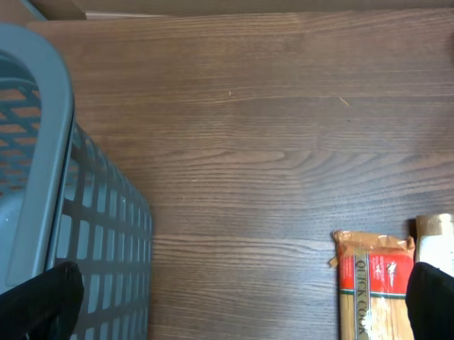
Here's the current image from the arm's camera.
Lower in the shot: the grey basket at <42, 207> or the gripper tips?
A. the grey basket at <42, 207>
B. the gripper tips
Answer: B.
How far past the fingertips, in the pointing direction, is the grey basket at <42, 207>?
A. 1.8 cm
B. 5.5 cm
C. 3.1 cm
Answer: B.
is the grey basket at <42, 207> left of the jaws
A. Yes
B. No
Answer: A.
